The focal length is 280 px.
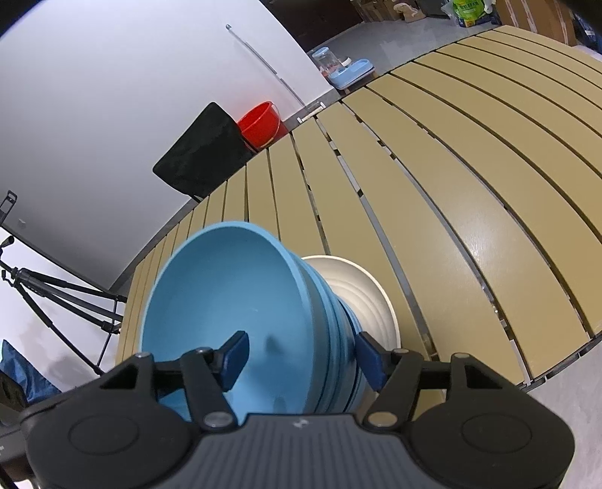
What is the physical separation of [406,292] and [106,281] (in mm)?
3066

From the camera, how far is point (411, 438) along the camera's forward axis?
1.88 inches

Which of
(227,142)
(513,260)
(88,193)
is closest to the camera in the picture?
(513,260)

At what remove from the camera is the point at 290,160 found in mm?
437

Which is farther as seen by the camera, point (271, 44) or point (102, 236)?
point (102, 236)

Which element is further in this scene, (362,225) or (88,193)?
(88,193)

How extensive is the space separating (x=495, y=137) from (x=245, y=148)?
3.206 feet

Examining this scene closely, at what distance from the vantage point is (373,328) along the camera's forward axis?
8.01 inches

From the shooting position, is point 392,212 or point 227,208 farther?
point 227,208

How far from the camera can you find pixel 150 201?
6.223ft

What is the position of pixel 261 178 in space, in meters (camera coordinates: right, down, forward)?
(-0.073, -0.165, 0.469)

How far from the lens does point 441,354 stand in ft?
0.57

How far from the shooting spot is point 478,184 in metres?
0.21

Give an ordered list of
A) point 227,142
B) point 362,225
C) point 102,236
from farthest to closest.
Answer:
point 102,236
point 227,142
point 362,225

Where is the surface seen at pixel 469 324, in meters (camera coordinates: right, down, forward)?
(0.118, 0.037, 0.170)

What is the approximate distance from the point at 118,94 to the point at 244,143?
3.737 ft

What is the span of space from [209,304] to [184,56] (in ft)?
5.69

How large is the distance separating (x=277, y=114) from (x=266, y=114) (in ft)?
0.37

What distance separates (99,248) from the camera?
2094 mm

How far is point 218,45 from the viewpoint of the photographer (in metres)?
1.16

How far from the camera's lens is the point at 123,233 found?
2054 millimetres

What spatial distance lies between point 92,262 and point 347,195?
9.271 ft

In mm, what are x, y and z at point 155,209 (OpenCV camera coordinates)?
(-1172, -497, 1967)
